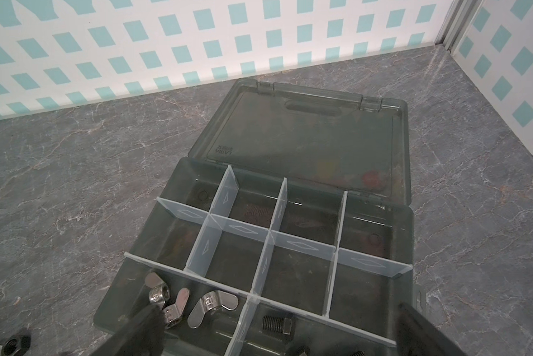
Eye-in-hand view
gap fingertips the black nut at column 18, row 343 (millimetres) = 358
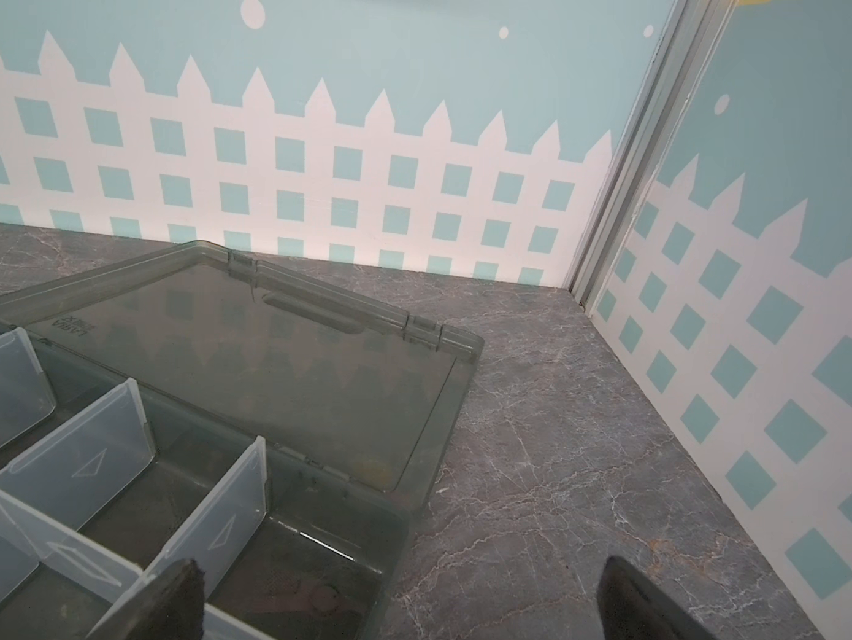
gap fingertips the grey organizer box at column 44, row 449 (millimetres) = 162
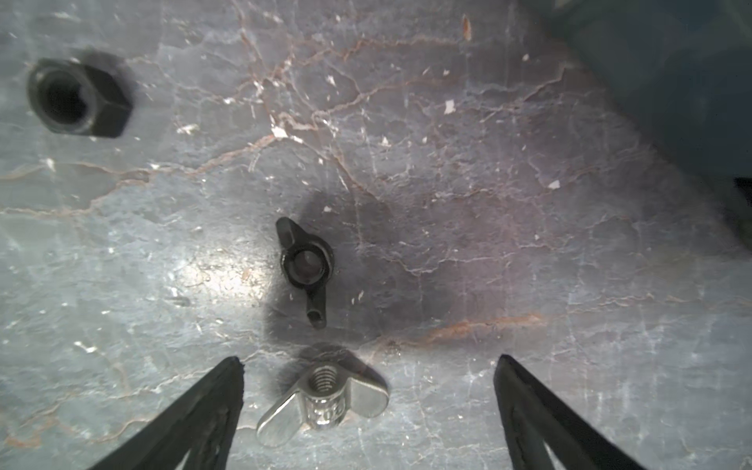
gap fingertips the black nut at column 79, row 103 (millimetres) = 133
